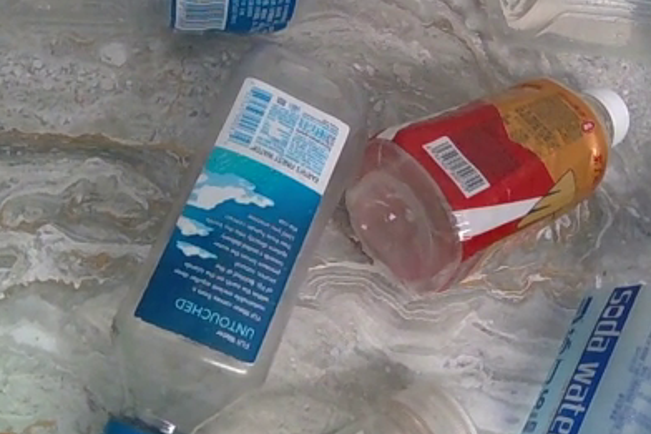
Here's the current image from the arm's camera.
(1) What camera-frame translation would place the red-labelled bottle seen at column 455, row 180 exactly where the blue-labelled bottle seen at column 201, row 318 is (left/right, up/down, forward/back)? No need to be exact.
Solution: Left: 8 cm, down: 4 cm, back: 2 cm
(2) Is a gripper opening of 9 cm too small to fit around the red-labelled bottle seen at column 455, row 180? Write 1 for yes and 0 for no.
Solution: 0
